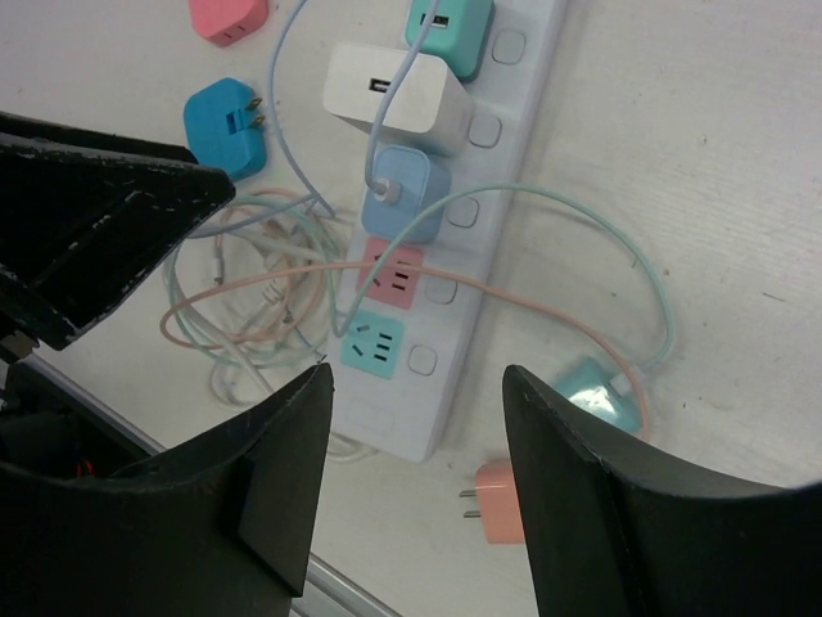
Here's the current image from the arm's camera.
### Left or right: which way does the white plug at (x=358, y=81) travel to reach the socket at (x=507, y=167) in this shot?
right

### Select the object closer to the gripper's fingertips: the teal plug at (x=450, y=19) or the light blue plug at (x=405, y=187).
the light blue plug

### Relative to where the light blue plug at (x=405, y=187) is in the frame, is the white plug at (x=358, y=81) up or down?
up

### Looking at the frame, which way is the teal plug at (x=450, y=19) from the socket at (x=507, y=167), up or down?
up

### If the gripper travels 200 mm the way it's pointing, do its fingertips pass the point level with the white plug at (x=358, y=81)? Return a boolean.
true

